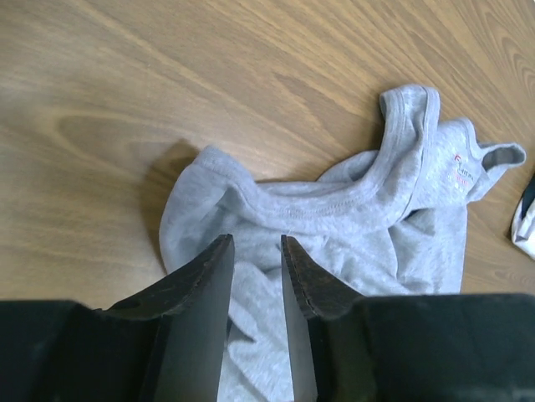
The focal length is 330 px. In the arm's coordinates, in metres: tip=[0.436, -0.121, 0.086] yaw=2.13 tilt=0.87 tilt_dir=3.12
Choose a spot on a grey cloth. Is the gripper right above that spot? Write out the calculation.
Grey cloth: at (381, 221)
Where the gripper would land: (209, 218)
Offset right in the picture: about 0.125 m
Offset up in the picture: about -0.015 m
Picture right, in the arm's axes = (cos(yaw), sin(yaw)) = (cos(2.13), sin(2.13)) = (-0.531, 0.848)
Picture up, in the arm's axes = (-sin(yaw), cos(yaw)) = (-0.848, -0.531)
Move = offset right * picture right + offset up * picture up = 0.125 * (-0.531, 0.848) + (-0.015) * (-0.848, -0.531) = (-0.054, 0.114) m
Target = tip + move = (0.436, -0.121) + (-0.054, 0.114) = (0.382, -0.007) m
Length of the move = sqrt((-0.054)^2 + 0.114^2) = 0.126 m
Lined up (within 0.02 m)? 0.126 >= 0.02, so no
